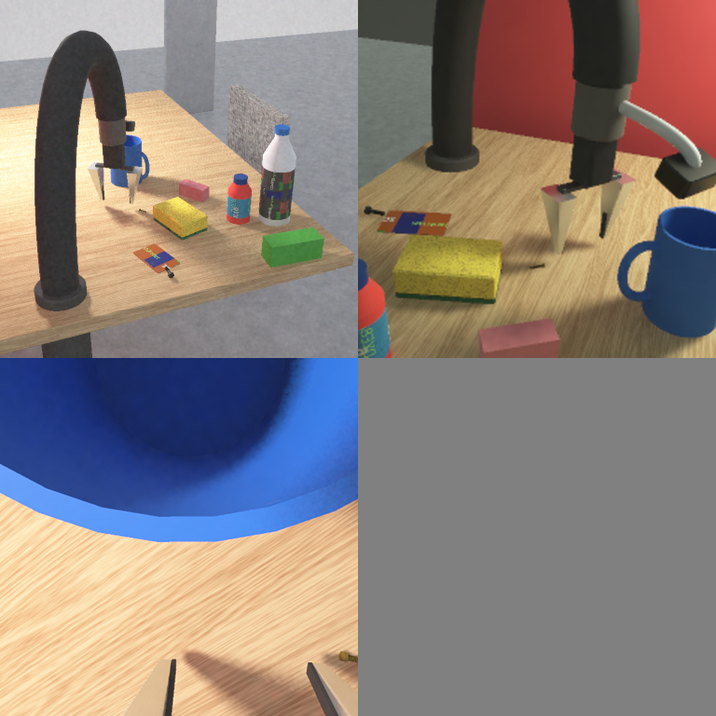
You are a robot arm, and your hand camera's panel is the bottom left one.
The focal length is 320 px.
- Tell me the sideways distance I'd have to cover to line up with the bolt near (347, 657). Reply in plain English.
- 0.055 m right, approximately.
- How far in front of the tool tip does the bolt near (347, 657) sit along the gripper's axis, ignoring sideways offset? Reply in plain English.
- That'd be 0.010 m.
